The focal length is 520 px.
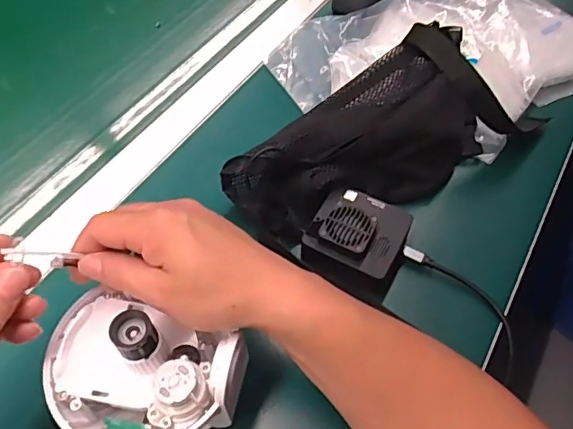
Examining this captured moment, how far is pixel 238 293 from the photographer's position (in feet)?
1.000

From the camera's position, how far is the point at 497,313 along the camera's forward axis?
16.79 inches

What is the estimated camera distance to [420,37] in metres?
0.480

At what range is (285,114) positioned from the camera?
1.764 ft

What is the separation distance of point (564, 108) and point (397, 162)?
221mm

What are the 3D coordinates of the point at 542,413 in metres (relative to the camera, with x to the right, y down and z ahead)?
(0.679, 0.528, 1.344)

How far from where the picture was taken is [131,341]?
314 millimetres

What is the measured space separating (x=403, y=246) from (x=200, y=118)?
25.5 centimetres

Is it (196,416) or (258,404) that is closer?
(196,416)

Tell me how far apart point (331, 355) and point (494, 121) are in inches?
11.80

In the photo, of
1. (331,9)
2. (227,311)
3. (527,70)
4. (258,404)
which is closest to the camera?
(227,311)

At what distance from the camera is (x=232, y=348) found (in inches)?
12.63

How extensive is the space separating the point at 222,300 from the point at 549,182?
362 mm

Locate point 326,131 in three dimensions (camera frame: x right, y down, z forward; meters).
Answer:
(0.035, -0.073, 0.449)

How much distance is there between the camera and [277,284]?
0.312 meters

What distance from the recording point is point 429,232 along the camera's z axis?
49.7 cm

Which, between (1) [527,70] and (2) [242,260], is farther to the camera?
(1) [527,70]

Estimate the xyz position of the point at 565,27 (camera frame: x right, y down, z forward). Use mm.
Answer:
(331, -222, 581)

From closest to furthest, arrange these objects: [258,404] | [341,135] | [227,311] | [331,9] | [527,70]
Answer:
[227,311] → [258,404] → [341,135] → [527,70] → [331,9]

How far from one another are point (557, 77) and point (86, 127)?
1.665 ft

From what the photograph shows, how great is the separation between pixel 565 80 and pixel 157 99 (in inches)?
17.61

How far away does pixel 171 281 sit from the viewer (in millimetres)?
304
